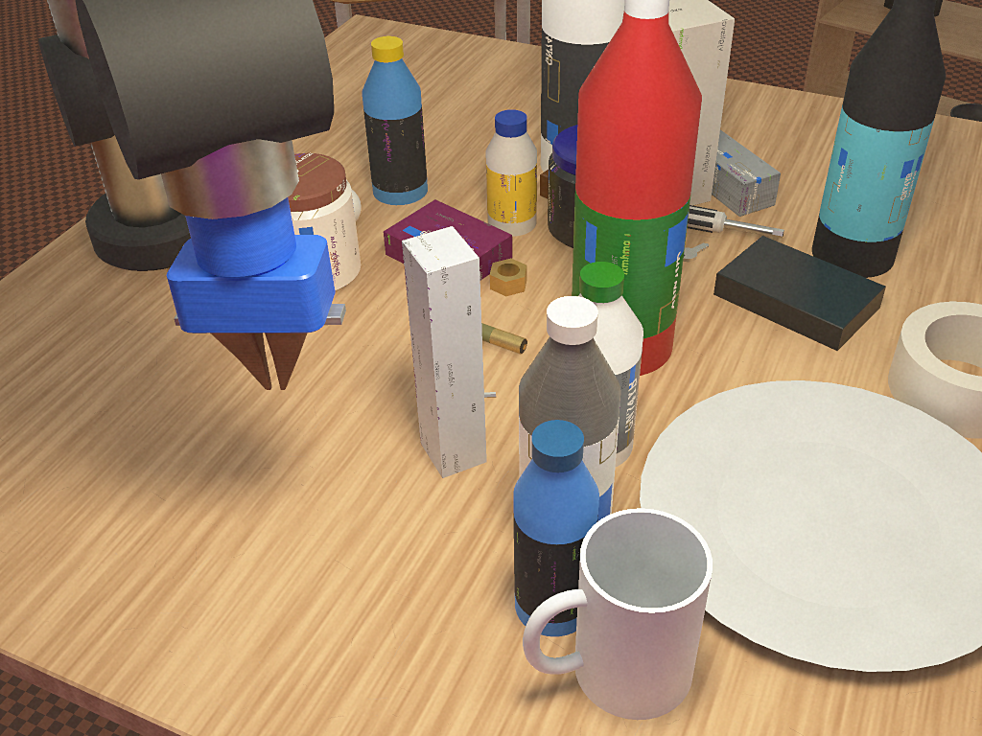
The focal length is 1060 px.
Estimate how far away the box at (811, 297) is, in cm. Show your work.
Real span ≈ 12.9 cm
Opposite edges: (729, 263), (867, 321)
Span in the image = √((867 − 729)² + (321 − 263)²) = 150 px
Distance from the camera = focal length × real span ÷ span in the image = 1060 × 12.9 ÷ 150 = 91.2 cm
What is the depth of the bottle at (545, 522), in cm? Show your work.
Real span ≈ 4.9 cm
Opposite edges: (514, 522), (596, 522)
Span in the image = 596 − 514 = 82 px
Distance from the camera = focal length × real span ÷ span in the image = 1060 × 4.9 ÷ 82 = 63.3 cm
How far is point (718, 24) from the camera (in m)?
0.950
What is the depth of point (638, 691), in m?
0.623
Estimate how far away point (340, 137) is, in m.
1.198
